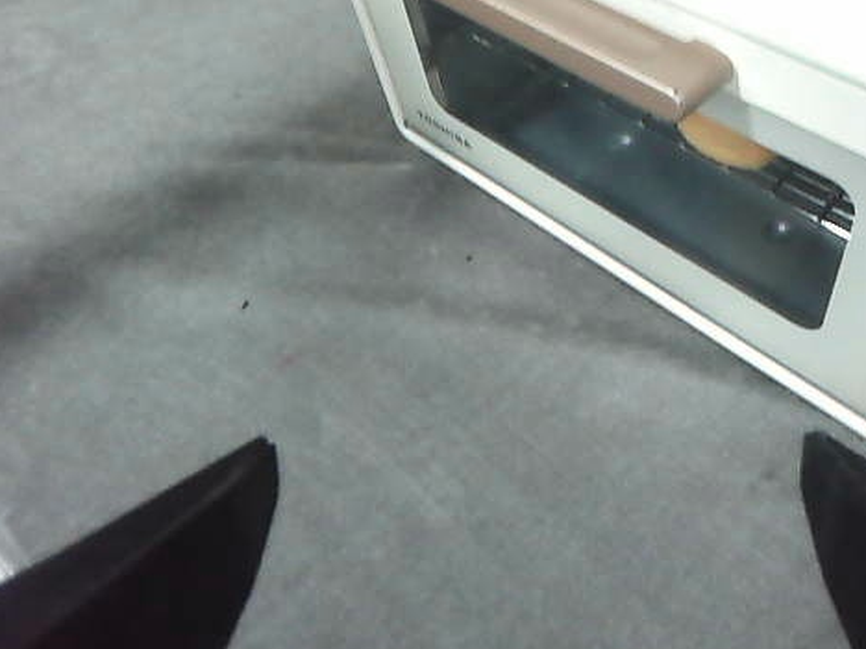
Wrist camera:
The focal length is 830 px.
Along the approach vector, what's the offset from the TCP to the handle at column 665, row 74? 5.7 inches
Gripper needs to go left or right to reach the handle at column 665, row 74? right
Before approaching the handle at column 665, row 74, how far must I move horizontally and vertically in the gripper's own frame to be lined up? right: 1.4 inches, then up: 1.4 inches
